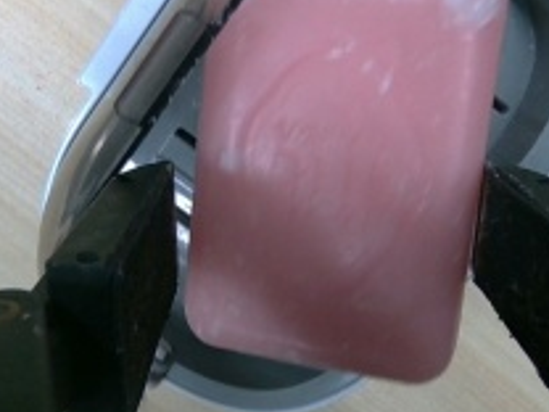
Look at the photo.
[INFO] distance camera to the spot at pixel [43, 114]: 0.166 meters.
[INFO] 3D dist the spot at pixel [457, 96] to the spot at pixel [476, 67]: 0.005 meters.
[INFO] distance camera to the spot at pixel [67, 35]: 0.160 meters.
[INFO] the spot at pixel [476, 67] camera depth: 0.084 meters.
[INFO] range to the spot at pixel [328, 199]: 0.087 meters.
[INFO] lens-to-spot at pixel [457, 96] distance: 0.084 meters.
